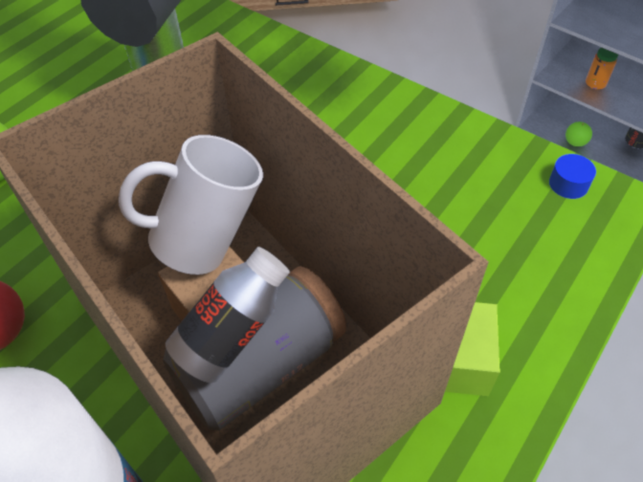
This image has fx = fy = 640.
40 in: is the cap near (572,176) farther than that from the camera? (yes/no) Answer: No.
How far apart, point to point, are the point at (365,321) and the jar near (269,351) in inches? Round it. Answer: Approximately 4 in.
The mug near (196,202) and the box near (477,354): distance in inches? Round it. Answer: Approximately 10 in.
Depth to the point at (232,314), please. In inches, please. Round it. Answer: Approximately 18 in.
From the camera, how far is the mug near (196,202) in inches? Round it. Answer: Approximately 20 in.
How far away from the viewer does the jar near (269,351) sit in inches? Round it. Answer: Approximately 20 in.
